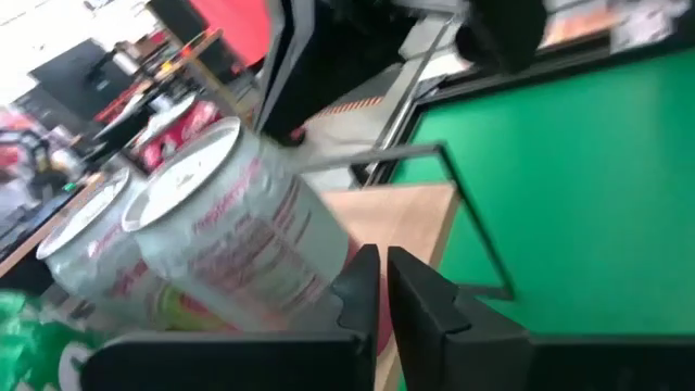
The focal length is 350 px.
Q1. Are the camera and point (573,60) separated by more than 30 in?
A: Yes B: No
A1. B

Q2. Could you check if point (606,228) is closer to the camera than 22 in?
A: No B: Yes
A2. B

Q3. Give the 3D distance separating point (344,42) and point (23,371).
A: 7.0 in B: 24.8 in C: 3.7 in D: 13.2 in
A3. A

